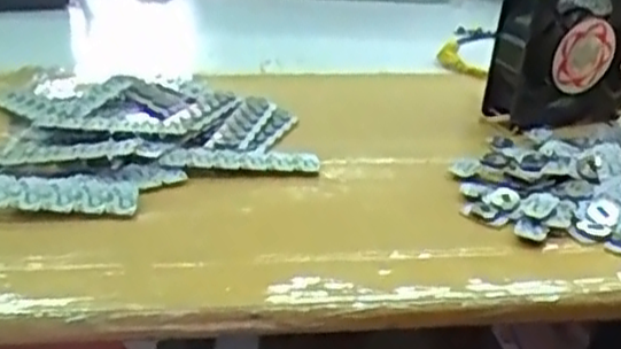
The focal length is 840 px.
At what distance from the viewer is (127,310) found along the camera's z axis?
401mm

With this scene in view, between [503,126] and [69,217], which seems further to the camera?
[503,126]

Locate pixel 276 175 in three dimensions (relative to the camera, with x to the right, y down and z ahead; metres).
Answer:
(-0.023, 0.000, 0.554)

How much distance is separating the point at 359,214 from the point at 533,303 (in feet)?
0.532

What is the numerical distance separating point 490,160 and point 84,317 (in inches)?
12.33

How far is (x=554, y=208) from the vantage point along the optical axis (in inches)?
20.08

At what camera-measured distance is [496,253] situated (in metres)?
0.489

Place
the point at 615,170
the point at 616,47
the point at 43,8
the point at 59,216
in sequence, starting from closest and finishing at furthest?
the point at 59,216
the point at 615,170
the point at 616,47
the point at 43,8

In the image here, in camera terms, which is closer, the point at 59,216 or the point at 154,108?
the point at 59,216

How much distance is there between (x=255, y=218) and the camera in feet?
1.704

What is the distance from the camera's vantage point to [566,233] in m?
0.495

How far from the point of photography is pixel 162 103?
66.6 cm

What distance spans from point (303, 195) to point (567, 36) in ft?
0.804

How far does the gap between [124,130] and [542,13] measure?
312 millimetres

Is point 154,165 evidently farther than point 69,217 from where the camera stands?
Yes

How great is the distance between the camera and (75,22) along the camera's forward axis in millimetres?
1050

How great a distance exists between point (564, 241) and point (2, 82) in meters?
0.488

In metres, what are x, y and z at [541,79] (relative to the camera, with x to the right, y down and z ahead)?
(0.177, -0.073, 0.649)

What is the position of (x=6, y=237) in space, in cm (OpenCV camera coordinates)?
(-16.8, 3.5, 46.1)

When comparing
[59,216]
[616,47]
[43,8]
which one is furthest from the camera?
[43,8]

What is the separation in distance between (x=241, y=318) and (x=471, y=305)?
120 mm

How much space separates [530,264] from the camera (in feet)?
1.578

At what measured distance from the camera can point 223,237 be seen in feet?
1.638
